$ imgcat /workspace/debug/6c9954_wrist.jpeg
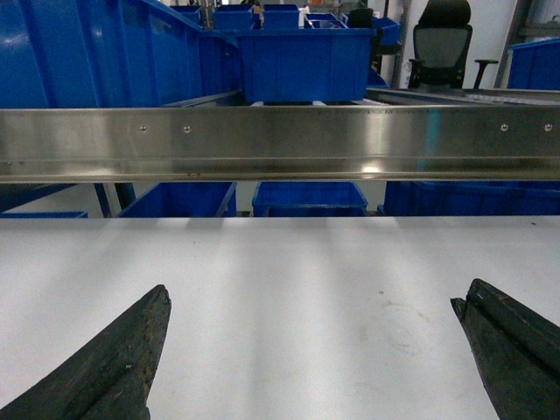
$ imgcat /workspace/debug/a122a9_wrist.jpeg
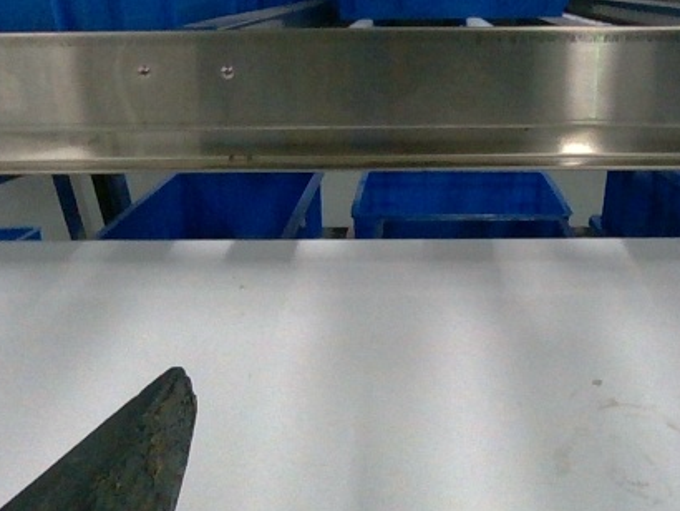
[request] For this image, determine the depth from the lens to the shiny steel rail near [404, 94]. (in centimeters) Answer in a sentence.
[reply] The shiny steel rail near [404, 94] is at a depth of 46.0 centimeters.
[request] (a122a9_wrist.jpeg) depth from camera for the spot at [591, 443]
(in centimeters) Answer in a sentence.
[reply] The depth of the spot at [591, 443] is 35.9 centimeters.
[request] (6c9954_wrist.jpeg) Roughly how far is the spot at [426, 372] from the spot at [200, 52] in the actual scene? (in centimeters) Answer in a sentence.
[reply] The distance from the spot at [426, 372] to the spot at [200, 52] is 82.5 centimeters.
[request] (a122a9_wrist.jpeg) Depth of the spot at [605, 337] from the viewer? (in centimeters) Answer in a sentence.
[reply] Measured from the camera, the spot at [605, 337] is 43.8 centimeters away.
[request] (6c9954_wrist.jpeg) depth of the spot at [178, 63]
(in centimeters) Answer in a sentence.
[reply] From the lens, the spot at [178, 63] is about 68.4 centimeters away.
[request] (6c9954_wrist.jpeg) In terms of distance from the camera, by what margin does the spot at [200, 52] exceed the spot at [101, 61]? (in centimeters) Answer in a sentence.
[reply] The camera's distance to the spot at [200, 52] is greater than its distance to the spot at [101, 61] by 41.4 centimeters.
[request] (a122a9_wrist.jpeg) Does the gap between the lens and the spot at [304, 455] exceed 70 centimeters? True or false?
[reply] False.
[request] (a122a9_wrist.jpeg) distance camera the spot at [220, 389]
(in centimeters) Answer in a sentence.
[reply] The estimated depth of the spot at [220, 389] from the camera is 42.3 centimeters.
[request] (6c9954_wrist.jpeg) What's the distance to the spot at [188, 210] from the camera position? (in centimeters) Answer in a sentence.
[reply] In camera coordinates, the spot at [188, 210] has a depth of 160.0 centimeters.
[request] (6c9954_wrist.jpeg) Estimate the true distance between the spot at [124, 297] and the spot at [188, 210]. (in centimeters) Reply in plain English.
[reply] Straight-line distance, the spot at [124, 297] to the spot at [188, 210]: 122.5 centimeters.
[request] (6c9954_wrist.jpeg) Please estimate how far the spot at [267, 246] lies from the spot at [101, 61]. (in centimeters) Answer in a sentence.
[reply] The 3D distance between the spot at [267, 246] and the spot at [101, 61] comes to 31.4 centimeters.
